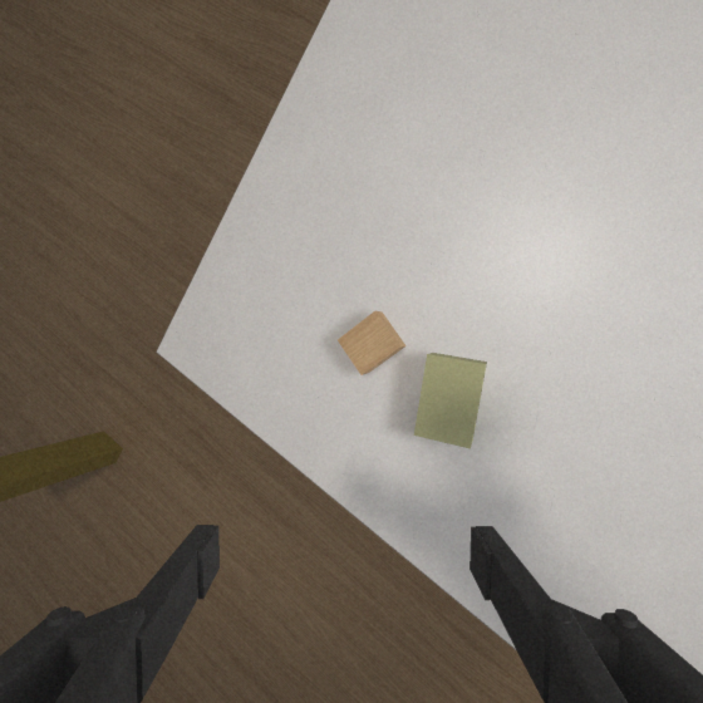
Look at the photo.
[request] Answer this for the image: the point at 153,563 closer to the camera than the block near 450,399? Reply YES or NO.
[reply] NO.
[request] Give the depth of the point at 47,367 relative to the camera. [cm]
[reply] Depth: 180.0 cm.
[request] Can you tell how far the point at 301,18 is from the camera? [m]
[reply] Close to 1.343 m.
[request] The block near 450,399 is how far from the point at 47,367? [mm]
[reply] Just about 1986 mm.
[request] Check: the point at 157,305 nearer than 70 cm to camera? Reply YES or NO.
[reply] NO.
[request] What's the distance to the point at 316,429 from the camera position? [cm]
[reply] Estimated at 42.8 cm.
